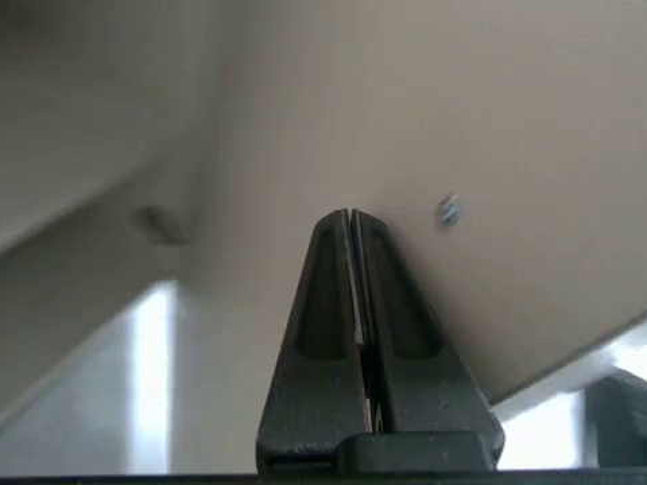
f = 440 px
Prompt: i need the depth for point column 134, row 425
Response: 25.2 in

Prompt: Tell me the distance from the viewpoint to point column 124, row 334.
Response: 26.7 in

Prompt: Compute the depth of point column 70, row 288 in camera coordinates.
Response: 22.7 in

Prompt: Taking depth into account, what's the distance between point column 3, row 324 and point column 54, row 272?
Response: 3.5 in

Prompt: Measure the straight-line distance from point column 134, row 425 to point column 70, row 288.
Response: 8.9 in

